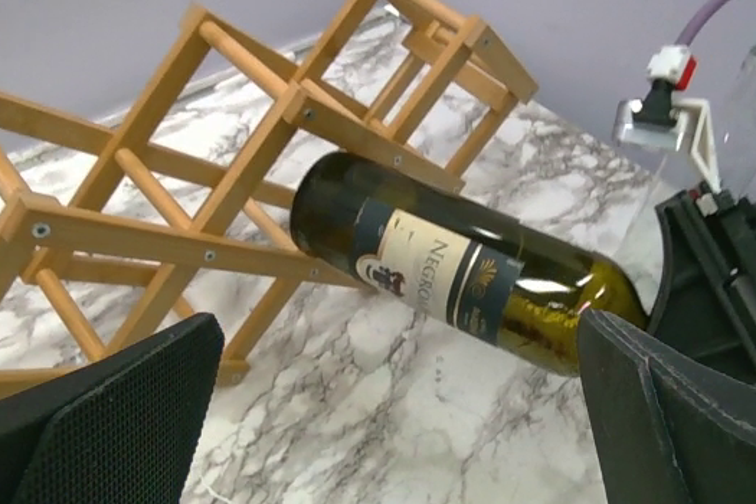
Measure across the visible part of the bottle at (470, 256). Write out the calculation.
Real span ≈ 6.8 cm
Endpoints: (444, 321), (490, 210)
Apparent span = sqrt((490 - 444)^2 + (321 - 210)^2) = 120 px
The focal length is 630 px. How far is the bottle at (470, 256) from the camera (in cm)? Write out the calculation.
Depth = focal length * real span / apparent span = 630 * 6.8 / 120 = 35.7 cm
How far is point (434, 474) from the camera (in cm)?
46.3
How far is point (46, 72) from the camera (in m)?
0.618
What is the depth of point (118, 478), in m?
0.099
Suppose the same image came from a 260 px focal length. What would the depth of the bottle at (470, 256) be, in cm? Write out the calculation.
Depth = focal length * real span / apparent span = 260 * 6.8 / 120 = 14.7 cm
